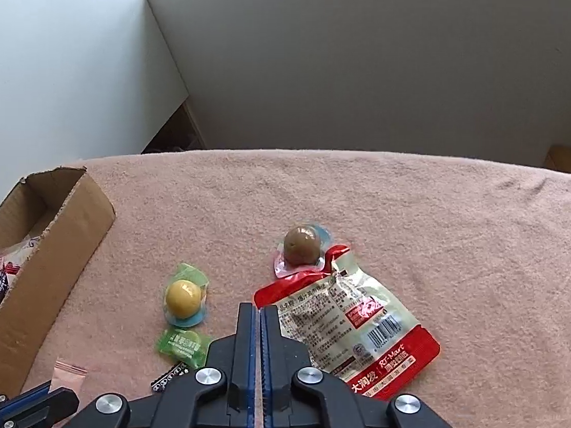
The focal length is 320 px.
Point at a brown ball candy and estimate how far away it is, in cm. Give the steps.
Position in the image: (301, 245)
Edge pixels: (283, 245), (320, 245)
Apparent span = 320 − 283 = 37 px
Physical span ≈ 2.5 cm
Distance = focal length × physical span / apparent span = 320 × 2.5 / 37 = 21.6 cm
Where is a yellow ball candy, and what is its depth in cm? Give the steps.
Position in the image: (184, 296)
Edge pixels: (180, 318), (186, 280)
Apparent span = √((186 − 180)² + (318 − 280)²) = 38 px
Physical span ≈ 2.7 cm
Distance = focal length × physical span / apparent span = 320 × 2.7 / 38 = 22.7 cm
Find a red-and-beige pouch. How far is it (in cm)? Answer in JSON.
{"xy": [360, 335], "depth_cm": 16.1}
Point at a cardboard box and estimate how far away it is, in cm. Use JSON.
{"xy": [73, 222], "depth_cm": 25.3}
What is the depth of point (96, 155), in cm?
54.2
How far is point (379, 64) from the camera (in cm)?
55.5
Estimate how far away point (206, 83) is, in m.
0.733
